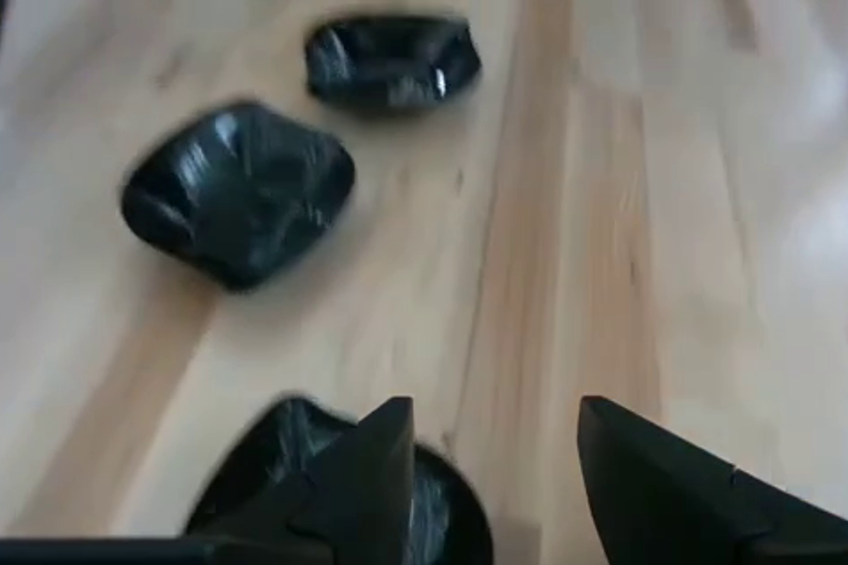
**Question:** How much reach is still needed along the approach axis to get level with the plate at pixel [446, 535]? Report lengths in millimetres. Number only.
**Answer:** 31

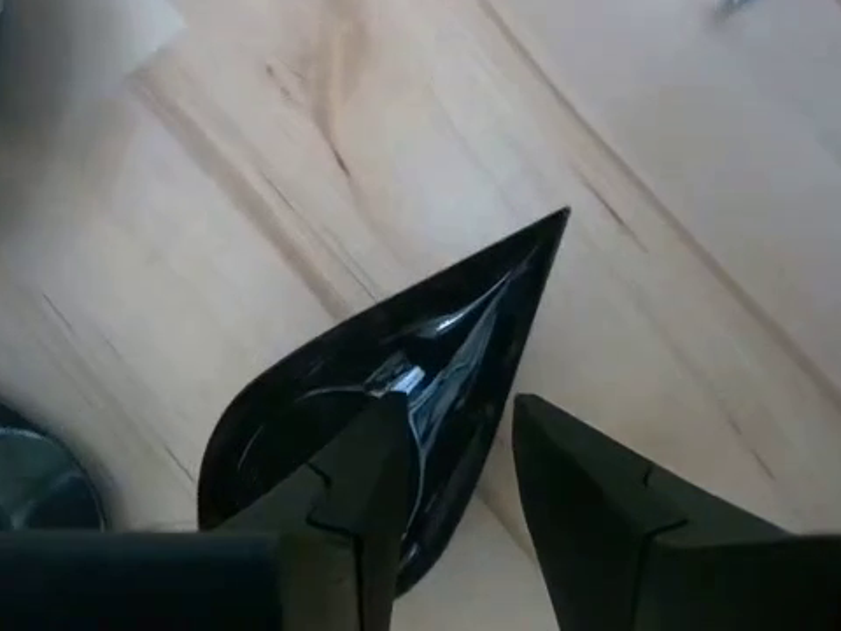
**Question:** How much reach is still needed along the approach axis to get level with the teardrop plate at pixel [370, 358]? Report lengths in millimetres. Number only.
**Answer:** 11

